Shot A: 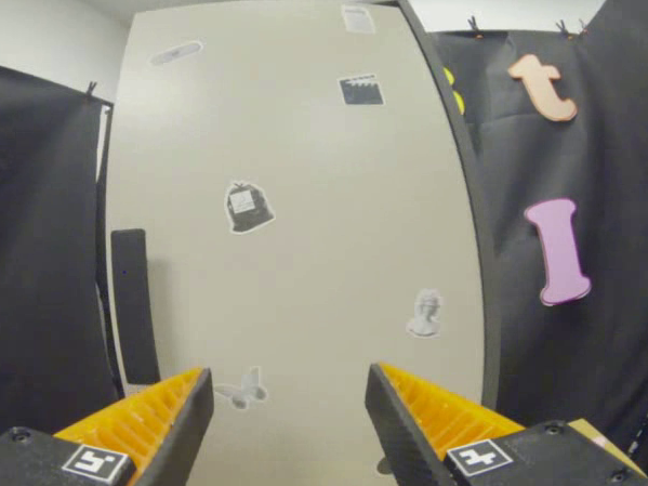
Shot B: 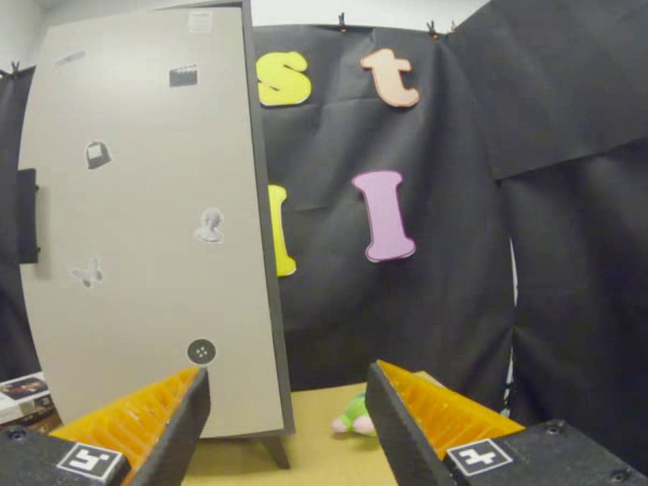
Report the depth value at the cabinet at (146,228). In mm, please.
398 mm from the camera.
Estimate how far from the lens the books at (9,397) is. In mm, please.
I'd estimate 430 mm.
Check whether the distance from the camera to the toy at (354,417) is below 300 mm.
no
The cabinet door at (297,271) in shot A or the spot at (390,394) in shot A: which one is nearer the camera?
The closer one is the spot at (390,394) in shot A.
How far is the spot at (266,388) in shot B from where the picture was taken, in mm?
It's roughly 430 mm from the lens.
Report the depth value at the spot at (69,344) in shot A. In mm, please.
741 mm or so.
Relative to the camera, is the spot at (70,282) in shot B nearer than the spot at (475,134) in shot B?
yes
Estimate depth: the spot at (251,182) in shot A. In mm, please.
Its depth is about 292 mm.
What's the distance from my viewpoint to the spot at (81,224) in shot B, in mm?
369 mm or so.
